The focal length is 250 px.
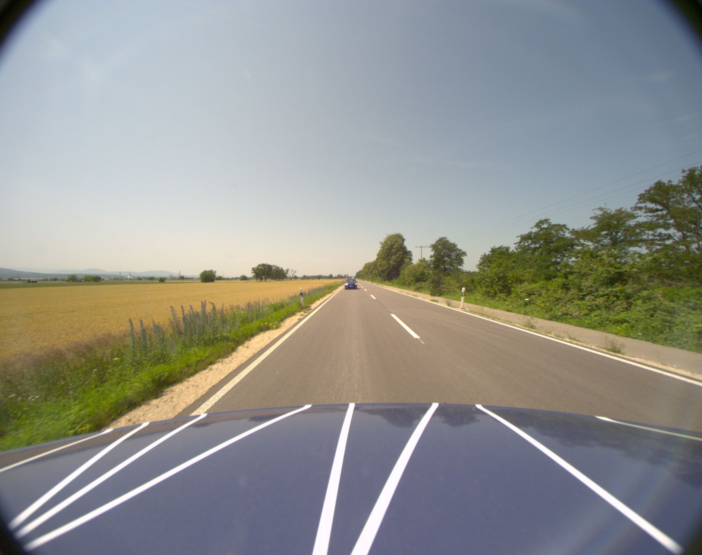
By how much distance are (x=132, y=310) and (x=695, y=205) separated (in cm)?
5387

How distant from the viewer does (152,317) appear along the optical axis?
49.0 ft

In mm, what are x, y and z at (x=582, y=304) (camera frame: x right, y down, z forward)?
(9865, 1021, 10564)

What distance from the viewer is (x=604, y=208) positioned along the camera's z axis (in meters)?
35.8

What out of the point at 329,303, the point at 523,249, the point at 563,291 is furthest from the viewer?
the point at 523,249

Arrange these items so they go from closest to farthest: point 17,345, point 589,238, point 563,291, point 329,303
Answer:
1. point 17,345
2. point 563,291
3. point 329,303
4. point 589,238

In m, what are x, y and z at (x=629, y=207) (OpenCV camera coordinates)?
(32.61, -8.49, 28.96)

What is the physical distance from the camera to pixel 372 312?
11.7 m

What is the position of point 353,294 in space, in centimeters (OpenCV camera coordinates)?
(11, 139, 2472)

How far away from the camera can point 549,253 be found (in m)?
40.7

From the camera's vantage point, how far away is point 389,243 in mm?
76849

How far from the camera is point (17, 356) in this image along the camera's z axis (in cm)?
715

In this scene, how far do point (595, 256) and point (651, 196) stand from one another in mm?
25894

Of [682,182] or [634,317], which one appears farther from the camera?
[682,182]

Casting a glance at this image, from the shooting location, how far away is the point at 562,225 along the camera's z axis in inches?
1660

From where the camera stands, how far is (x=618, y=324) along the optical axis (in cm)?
844

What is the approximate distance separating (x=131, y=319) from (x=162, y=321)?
2.75m

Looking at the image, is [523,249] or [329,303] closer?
[329,303]

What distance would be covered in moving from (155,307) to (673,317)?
94.8 ft

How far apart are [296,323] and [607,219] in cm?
4606

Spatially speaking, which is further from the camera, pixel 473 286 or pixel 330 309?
pixel 473 286

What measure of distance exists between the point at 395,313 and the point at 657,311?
883cm

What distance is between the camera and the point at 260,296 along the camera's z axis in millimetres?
30842
